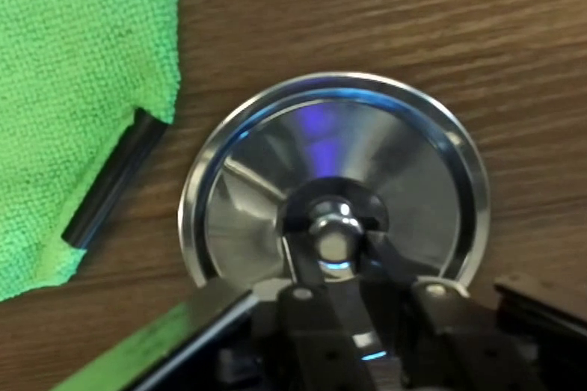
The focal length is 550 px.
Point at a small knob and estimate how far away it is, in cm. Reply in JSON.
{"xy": [336, 235], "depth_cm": 16.9}
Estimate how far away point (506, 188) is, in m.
0.18
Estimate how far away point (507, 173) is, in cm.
17.6
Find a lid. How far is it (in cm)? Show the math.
Location: (408, 158)
Edges: (186, 179), (487, 179)
Size in the image = 487 − 186 = 301 px
Physical size ≈ 9.5 cm
Depth = focal length × physical size / size in the image = 550 × 9.5 / 301 = 17.4 cm
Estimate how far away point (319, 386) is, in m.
0.09
